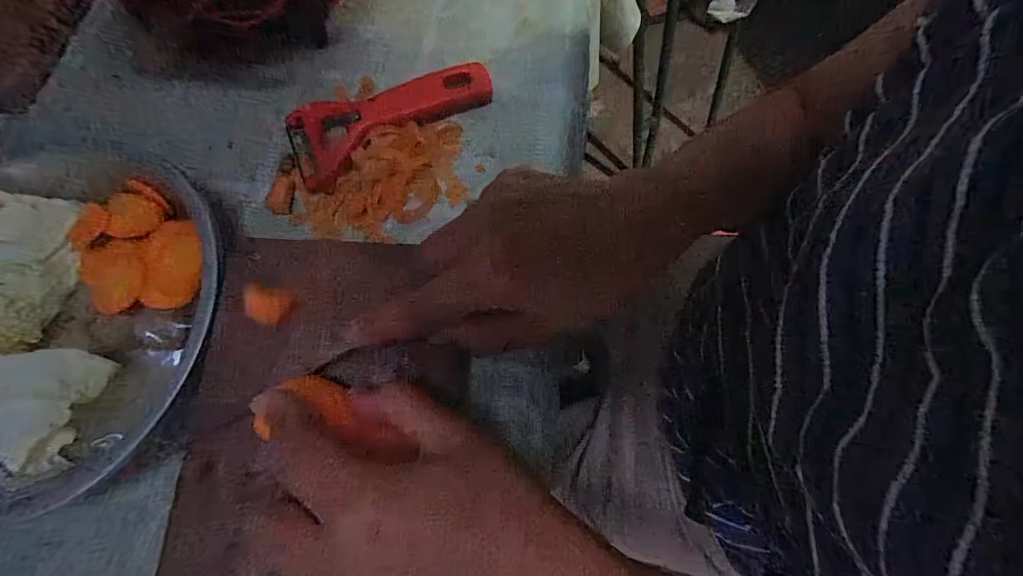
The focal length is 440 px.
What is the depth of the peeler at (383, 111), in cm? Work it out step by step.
Opposite edges: (295, 162), (486, 67)
Physical span ≈ 14.9 cm
Span in the image = √((486 - 295)² + (162 - 67)²) = 213 px
Depth = focal length · physical span / span in the image = 440 · 14.9 / 213 = 30.8 cm
